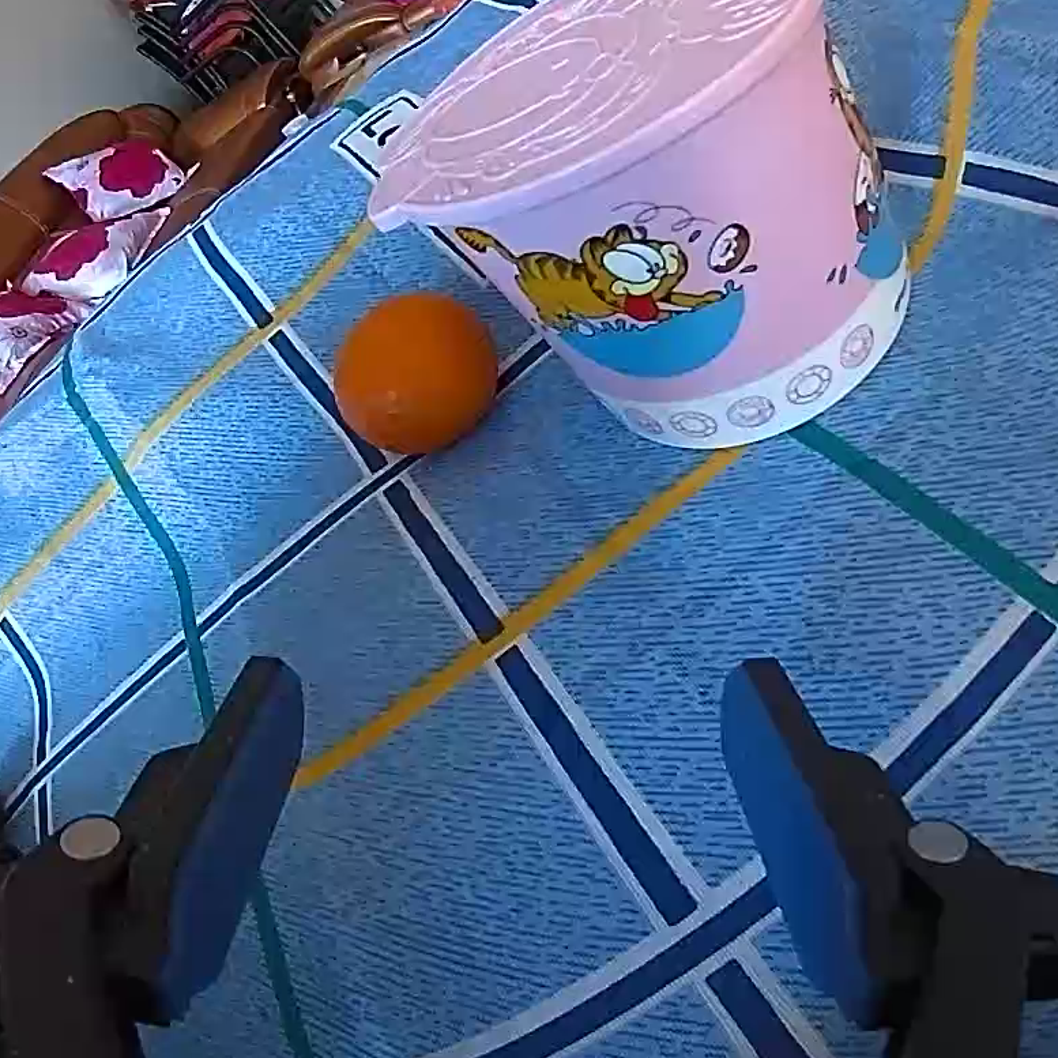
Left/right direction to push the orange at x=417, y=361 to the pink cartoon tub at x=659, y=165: right.
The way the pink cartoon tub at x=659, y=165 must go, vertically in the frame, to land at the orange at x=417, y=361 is down.
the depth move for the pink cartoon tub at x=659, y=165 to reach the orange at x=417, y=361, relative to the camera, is farther
